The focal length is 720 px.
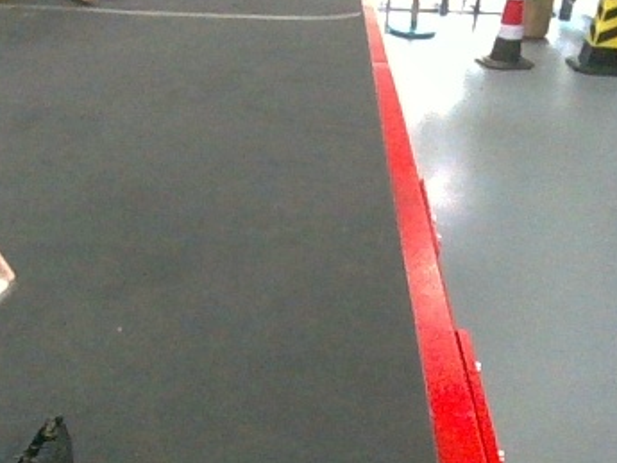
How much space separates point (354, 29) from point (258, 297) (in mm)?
888

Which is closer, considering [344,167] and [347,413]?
[347,413]

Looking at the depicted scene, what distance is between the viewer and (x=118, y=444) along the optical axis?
41.4 centimetres

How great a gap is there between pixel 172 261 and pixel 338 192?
20.9 cm

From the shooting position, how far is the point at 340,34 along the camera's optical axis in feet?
4.24

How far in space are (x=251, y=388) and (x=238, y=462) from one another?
0.217ft

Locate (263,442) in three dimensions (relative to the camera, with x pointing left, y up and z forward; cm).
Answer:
(2.7, -12.6, 41.9)

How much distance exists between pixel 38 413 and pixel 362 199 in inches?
15.70

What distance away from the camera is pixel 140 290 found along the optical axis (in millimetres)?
567

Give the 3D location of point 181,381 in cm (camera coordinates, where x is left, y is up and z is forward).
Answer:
(8.4, -9.9, 46.7)

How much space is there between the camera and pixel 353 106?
0.97 m

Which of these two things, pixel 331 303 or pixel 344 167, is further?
pixel 344 167

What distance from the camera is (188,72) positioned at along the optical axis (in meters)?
1.08

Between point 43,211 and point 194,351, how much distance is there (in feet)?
0.91

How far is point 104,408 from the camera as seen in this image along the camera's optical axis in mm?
441

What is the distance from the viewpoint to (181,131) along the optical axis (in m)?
0.88

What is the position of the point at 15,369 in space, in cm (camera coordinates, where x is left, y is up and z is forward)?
(19.6, -9.2, 47.3)

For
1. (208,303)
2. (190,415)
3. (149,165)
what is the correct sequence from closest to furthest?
(190,415), (208,303), (149,165)

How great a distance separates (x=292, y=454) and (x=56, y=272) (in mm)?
283

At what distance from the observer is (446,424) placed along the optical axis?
445 mm

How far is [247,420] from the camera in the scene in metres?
0.43

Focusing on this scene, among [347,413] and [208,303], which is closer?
[347,413]

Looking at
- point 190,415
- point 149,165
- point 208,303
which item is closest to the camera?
point 190,415
